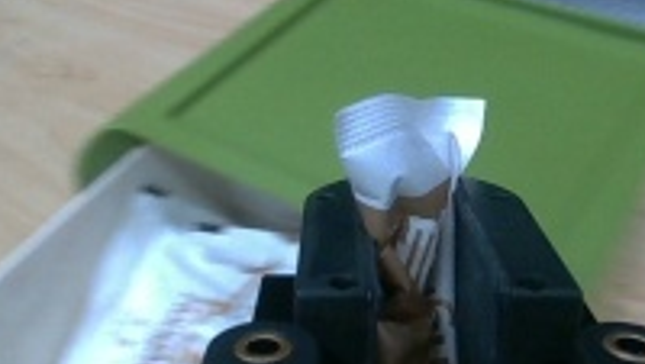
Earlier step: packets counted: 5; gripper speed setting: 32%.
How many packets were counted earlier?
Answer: 5 packets
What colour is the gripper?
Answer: Black
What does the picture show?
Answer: A black gripper holds a small white and brown packet near a pale container with a green lid, with another packet inside the container.
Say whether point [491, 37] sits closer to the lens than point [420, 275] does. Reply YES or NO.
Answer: NO
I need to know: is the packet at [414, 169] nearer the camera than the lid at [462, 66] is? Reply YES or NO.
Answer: YES
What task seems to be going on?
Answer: Moving a small packet with a gripper
